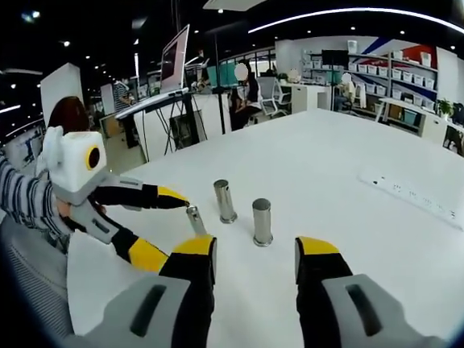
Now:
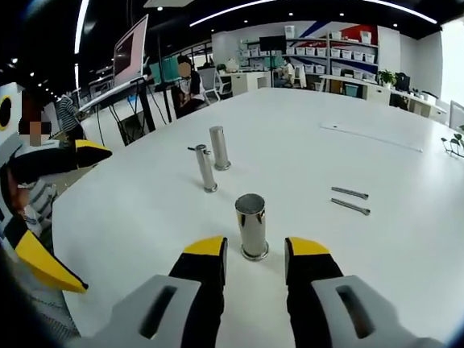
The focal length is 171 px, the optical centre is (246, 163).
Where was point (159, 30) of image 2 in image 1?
[218, 33]
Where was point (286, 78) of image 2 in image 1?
[346, 96]
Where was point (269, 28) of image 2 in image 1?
[333, 41]
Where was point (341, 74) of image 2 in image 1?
[401, 98]
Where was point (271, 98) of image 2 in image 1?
[319, 125]
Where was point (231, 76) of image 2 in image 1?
[292, 86]
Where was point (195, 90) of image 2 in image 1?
[252, 97]
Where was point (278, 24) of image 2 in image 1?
[341, 37]
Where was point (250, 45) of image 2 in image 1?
[313, 57]
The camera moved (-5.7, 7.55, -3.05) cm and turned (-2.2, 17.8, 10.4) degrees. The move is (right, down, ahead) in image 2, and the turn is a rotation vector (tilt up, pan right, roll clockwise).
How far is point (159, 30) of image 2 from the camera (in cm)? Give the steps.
In image 1: (218, 33)
Lens distortion: too large to triangulate
Depth ≈ 116.7 cm
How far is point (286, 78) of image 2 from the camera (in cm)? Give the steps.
In image 1: (346, 96)
Lens distortion: too large to triangulate
Depth ≈ 381.3 cm
